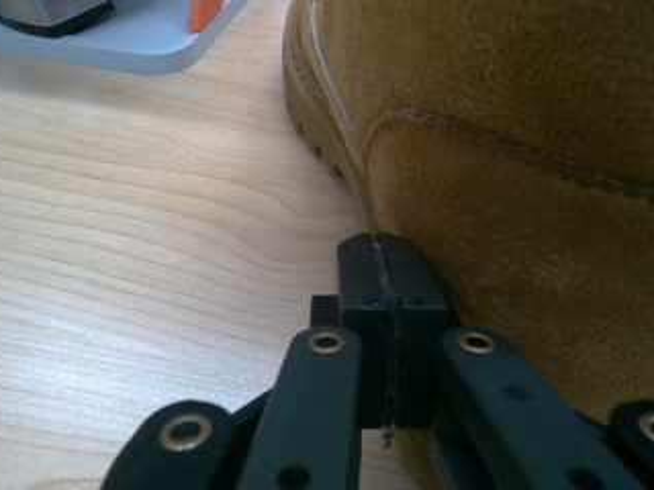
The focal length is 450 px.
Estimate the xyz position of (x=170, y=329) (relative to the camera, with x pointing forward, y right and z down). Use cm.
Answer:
(15.5, -5.4, 2.9)

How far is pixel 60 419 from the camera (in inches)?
5.31

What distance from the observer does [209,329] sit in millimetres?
155

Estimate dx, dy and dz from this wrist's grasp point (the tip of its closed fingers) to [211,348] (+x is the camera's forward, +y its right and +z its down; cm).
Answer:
(3.8, -5.0, 2.9)

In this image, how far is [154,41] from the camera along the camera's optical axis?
0.862ft

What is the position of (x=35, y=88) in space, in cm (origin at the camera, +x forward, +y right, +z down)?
(24.6, -16.1, -8.6)

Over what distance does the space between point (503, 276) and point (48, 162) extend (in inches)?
8.34

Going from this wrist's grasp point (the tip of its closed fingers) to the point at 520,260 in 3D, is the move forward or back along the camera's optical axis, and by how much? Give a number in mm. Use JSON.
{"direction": "back", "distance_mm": 21}

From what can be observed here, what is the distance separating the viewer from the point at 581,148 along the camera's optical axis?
0.072 metres

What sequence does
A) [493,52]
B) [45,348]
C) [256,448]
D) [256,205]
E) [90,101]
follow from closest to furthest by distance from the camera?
[256,448]
[493,52]
[45,348]
[256,205]
[90,101]

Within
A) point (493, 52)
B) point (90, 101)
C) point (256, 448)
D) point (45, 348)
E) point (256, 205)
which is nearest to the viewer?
point (256, 448)

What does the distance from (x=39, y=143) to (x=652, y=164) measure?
24.4 centimetres

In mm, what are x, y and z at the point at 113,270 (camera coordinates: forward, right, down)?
(170, -81, 10)

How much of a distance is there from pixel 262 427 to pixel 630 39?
71 millimetres

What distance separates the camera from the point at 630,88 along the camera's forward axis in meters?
0.063

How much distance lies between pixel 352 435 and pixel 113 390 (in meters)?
0.115

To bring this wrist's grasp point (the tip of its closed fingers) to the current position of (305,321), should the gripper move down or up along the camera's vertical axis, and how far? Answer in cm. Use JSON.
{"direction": "down", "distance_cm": 2.1}

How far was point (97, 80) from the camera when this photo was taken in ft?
0.828

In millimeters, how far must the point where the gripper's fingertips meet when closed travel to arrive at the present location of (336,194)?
91

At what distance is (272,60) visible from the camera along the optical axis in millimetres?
270

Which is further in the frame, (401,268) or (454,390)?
(401,268)

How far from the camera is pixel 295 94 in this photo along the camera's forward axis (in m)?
0.208

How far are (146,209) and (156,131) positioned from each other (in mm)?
54

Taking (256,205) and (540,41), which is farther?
(256,205)

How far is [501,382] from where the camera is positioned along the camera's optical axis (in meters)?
0.061

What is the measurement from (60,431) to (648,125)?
162mm
